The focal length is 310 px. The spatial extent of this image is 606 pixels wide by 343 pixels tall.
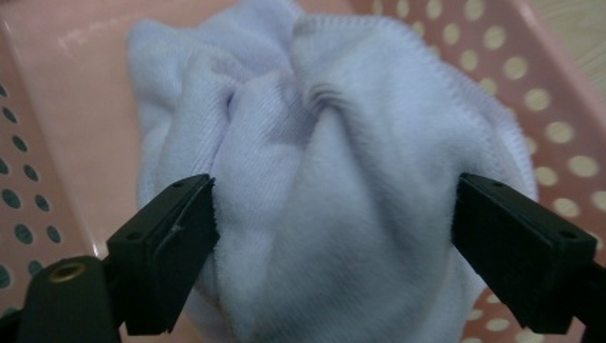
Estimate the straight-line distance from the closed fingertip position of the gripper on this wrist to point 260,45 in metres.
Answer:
0.10

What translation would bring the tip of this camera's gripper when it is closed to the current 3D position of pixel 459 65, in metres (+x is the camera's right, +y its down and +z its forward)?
(0.065, -0.058, 0.033)

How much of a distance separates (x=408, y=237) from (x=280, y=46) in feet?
0.42

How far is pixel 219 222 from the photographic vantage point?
0.10 meters

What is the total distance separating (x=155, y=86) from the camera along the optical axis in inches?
5.50

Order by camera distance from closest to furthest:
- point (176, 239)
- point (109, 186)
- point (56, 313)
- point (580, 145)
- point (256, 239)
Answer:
1. point (56, 313)
2. point (176, 239)
3. point (256, 239)
4. point (580, 145)
5. point (109, 186)

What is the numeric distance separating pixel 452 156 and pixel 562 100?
0.06 m

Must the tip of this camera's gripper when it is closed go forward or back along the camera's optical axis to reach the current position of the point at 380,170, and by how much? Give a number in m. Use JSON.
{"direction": "back", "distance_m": 0.031}

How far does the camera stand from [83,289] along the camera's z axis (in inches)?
2.17

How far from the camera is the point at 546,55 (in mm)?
115

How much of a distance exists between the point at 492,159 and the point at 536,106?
0.171 ft

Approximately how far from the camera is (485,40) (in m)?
0.13

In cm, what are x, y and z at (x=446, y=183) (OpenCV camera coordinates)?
(4.2, 0.3, 9.0)

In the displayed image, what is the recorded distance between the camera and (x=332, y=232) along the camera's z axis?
0.08m

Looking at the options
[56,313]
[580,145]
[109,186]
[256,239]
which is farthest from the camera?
[109,186]

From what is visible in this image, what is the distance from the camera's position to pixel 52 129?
169 millimetres

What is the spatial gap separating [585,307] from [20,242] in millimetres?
175

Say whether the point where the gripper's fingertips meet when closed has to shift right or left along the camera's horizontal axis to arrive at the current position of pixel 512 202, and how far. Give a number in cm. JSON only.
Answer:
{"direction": "right", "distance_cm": 4.1}

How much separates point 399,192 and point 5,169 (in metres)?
0.16

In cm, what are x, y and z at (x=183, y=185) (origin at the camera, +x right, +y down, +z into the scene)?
(-3.4, 0.4, 8.9)

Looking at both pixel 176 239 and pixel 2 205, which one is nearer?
pixel 176 239

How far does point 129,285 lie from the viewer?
0.208 ft

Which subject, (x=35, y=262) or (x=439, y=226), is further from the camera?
(x=35, y=262)

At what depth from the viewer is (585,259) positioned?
60 millimetres

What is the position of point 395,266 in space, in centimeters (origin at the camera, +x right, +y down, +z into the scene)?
(2.6, 2.6, 8.7)

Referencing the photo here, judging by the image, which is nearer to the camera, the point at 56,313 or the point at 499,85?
the point at 56,313
